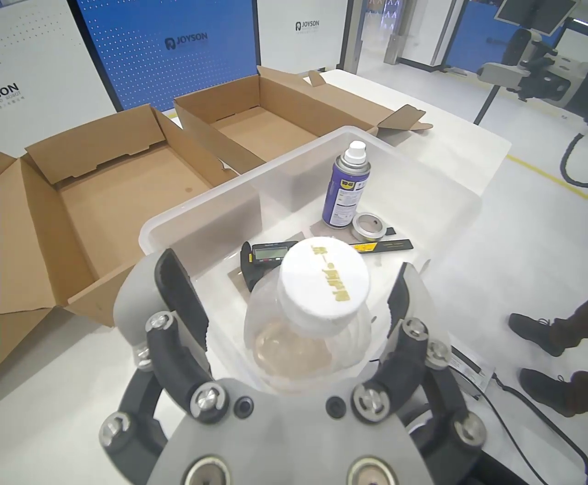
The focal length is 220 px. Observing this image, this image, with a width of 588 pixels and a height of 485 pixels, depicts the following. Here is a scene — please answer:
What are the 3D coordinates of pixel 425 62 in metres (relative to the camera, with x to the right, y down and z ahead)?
(2.274, -3.210, 3.452)

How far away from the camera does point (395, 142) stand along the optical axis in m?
0.474

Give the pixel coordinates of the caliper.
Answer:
(268, 255)

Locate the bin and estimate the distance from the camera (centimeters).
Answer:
[206,220], 21.9 centimeters

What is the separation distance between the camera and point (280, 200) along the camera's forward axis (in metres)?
0.294

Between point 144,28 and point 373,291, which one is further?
point 144,28

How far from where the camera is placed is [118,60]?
1586 millimetres

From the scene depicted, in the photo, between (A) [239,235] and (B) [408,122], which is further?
(B) [408,122]

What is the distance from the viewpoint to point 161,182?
1.172ft

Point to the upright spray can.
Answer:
(346, 189)

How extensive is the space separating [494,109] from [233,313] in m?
4.122

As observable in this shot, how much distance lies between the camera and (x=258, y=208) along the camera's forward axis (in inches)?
10.55

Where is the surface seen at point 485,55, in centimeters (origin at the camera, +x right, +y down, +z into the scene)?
(307.1, -310.9, 305.1)

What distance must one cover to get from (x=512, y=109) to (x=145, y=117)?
14.435 ft

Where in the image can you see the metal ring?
(370, 226)

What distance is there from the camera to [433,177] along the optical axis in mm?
255

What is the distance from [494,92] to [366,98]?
1.963m

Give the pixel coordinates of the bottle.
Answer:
(297, 339)

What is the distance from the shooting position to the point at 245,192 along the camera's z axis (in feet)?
0.769

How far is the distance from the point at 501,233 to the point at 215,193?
5.952ft

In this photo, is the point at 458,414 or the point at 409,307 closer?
the point at 458,414

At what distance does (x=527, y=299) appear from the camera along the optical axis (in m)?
1.059
